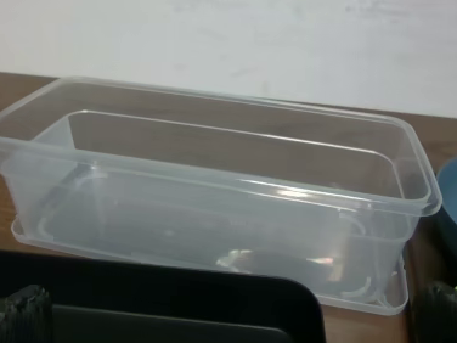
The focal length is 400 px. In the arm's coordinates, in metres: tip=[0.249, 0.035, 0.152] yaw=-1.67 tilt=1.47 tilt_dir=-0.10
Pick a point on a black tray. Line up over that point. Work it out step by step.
Black tray: pixel (144, 309)
Where the gripper would land: below the picture
Error right in the picture ≈ -0.051 m
Error up in the picture ≈ 0.117 m
Picture right, in the arm's axes = (cos(yaw), sin(yaw)) = (cos(-1.67), sin(-1.67)) = (-0.099, -0.995)
Picture up, in the arm's axes = (-sin(yaw), cos(yaw)) = (0.995, -0.099)
Move = error right × picture right + error up × picture up = -0.051 × (-0.099, -0.995) + 0.117 × (0.995, -0.099) = (0.121, 0.039) m
New position = tip + move = (0.249, 0.035) + (0.121, 0.039) = (0.370, 0.074) m
Distance to move = √(0.121² + 0.039²) = 0.127 m
Lined up before the move (within 0.02 m)? 0.127 ≥ 0.02, so no
